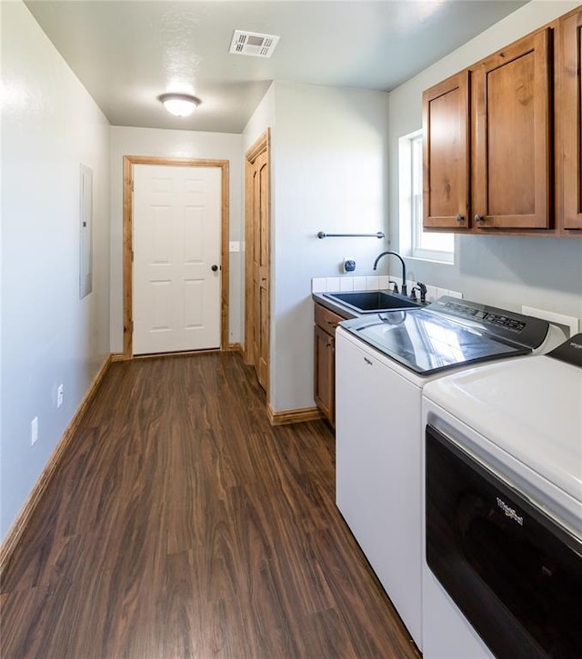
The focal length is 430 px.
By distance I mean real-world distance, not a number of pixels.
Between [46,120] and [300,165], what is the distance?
153cm

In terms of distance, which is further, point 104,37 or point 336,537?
point 104,37

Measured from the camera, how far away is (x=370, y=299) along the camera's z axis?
10.4ft

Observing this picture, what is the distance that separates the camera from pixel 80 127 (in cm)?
312

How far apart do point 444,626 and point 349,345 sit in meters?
1.02

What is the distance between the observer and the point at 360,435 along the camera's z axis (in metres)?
1.76

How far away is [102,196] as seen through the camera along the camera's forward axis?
3982 mm

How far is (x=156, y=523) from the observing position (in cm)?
205

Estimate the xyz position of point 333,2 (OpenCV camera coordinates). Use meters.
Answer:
(0.19, -1.47, 1.94)

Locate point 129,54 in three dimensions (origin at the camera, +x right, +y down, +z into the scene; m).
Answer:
(-0.96, -1.63, 2.57)

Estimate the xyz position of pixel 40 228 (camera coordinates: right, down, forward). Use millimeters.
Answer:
(-1327, -534, 2289)

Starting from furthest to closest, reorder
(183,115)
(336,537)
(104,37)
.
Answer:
(183,115)
(104,37)
(336,537)

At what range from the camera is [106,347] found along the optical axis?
14.4 feet

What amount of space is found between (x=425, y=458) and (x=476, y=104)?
1.42 metres

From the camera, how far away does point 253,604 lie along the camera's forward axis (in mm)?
1592

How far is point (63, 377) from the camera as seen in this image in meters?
2.74

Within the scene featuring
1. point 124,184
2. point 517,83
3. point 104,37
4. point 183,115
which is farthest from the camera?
point 124,184

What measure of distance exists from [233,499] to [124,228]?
328 centimetres

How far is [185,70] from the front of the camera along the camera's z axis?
9.13 ft

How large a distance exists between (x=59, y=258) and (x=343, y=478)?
210 cm

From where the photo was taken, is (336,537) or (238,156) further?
(238,156)

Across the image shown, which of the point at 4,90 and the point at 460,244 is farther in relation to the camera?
the point at 460,244

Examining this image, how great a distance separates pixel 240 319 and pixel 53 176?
2732mm
